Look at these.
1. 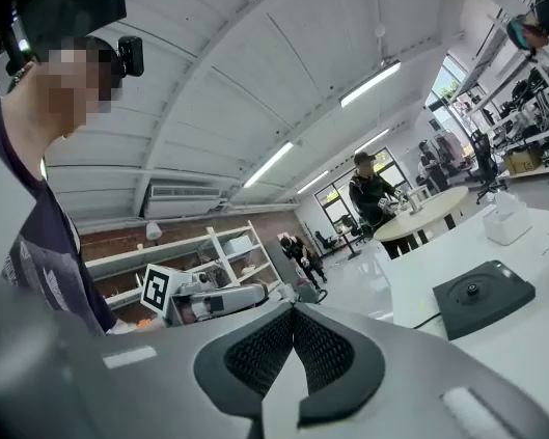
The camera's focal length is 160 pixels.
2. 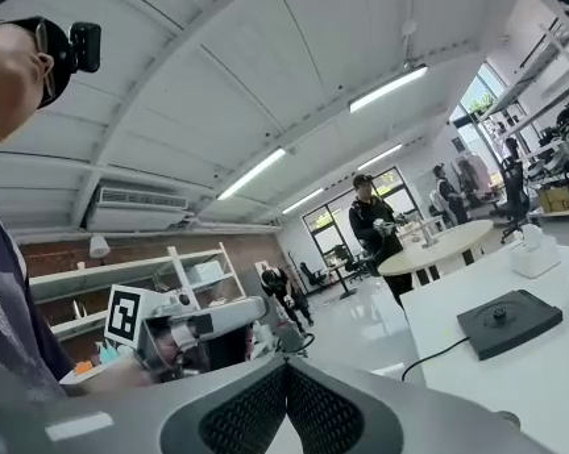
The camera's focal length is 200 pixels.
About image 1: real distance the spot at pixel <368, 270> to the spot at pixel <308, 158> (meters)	3.05
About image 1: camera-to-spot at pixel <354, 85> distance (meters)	1.97
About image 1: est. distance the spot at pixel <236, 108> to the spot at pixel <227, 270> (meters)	2.25
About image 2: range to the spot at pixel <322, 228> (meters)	5.54
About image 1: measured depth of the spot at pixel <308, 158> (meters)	3.90
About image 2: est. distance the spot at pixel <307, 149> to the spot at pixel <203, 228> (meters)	2.36
